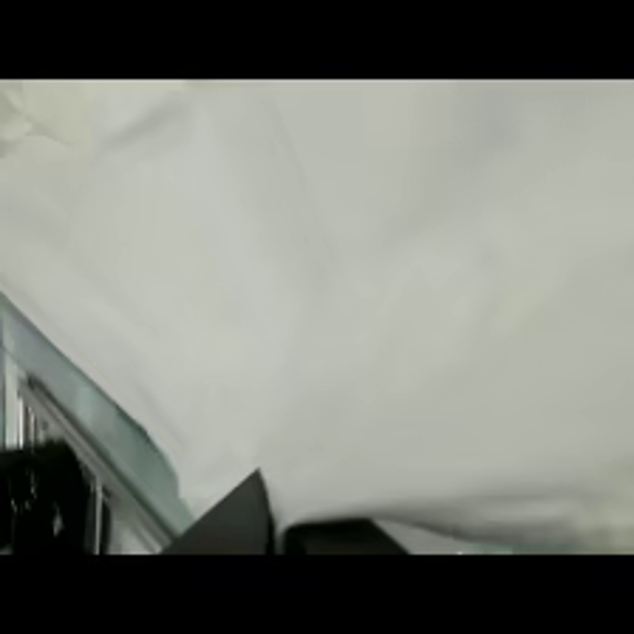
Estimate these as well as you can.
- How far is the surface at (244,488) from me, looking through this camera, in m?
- 0.169 m.
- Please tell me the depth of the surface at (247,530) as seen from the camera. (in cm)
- 14.4 cm.
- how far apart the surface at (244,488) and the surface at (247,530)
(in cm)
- 2.5 cm.
